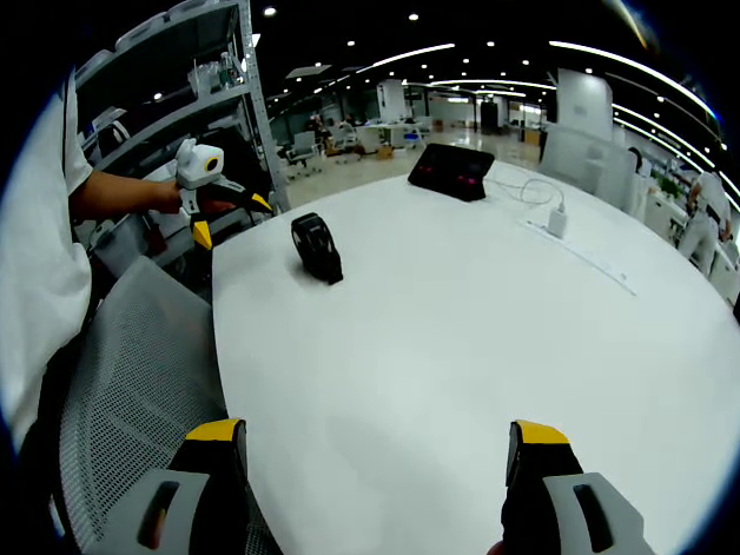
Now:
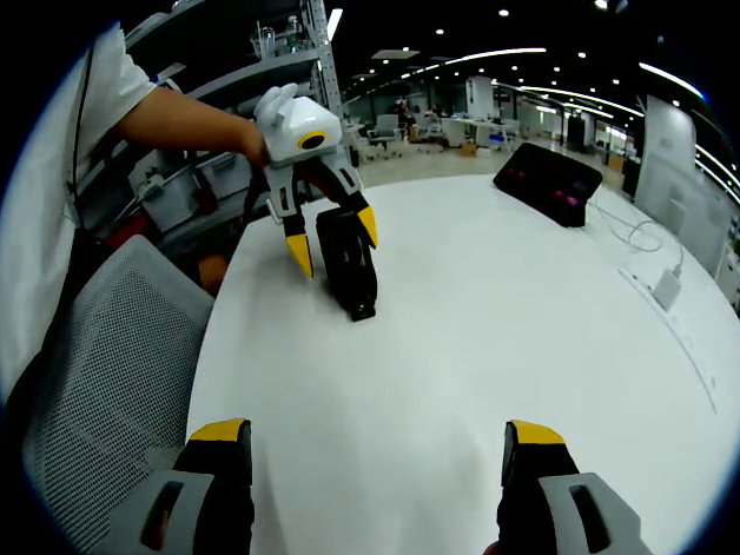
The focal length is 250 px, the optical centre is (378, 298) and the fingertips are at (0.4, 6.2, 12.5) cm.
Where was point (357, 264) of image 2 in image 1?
[326, 252]
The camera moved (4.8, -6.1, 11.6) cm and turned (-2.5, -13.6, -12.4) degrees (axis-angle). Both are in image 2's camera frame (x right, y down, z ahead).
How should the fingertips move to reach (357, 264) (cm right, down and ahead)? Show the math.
Match in image 1: (326, 252)
Lens distortion: small
With the camera's turn undone = (326, 252) rotated by (2.5, 13.6, 12.4) degrees = (398, 238)
Parallax in x = 398 - 357 = 41 px
Pixels from centre = 398 - 378 = 20 px
Depth = (focal length * move right - pixels from centre * move ahead) / parallax = (250 * 4.8 - 20 * 11.6) / 41 = (1200 - 232) / 41 = 968 / 41 = 23.6 cm
Right of the camera = (x - centre x) * depth / focal length = (357 - 378) * 23.6 / 250 = -2.0 cm
Down from the camera = (y - centre y) * depth / focal length = (264 - 298) * 23.6 / 250 = -3.2 cm
From the fingertips = (right, down, depth) - fingertips = (-2.0, -3.2, 23.6) - (0.4, 6.2, 12.5) = (-2.4, -9.4, 11.1) cm
If I closed now, would that point be between the fingertips? no
